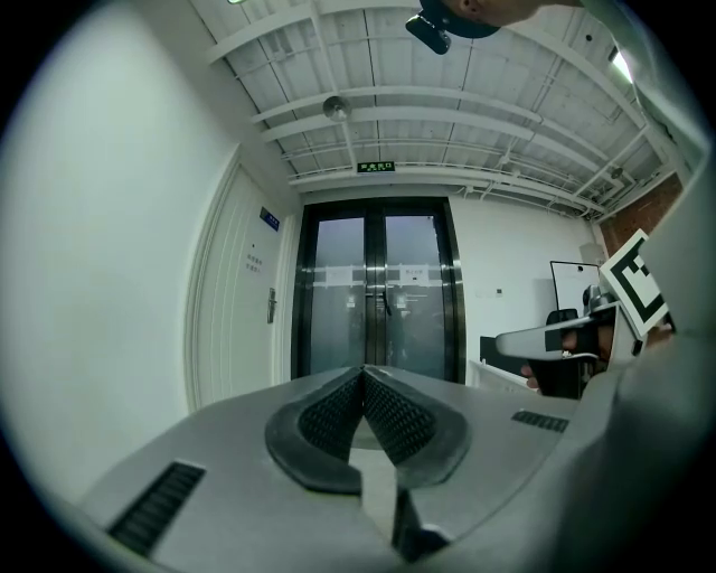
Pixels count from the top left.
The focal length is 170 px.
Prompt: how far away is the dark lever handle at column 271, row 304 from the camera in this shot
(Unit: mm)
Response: 1482 mm.

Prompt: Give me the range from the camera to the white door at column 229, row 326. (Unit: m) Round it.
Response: Approximately 1.01 m.

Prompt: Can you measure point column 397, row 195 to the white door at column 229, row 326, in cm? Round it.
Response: Roughly 219 cm in a straight line.

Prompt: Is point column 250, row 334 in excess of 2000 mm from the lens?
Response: No

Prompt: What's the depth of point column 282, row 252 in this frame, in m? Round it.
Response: That's 1.65 m.

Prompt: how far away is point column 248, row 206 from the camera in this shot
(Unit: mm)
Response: It's 1154 mm away.

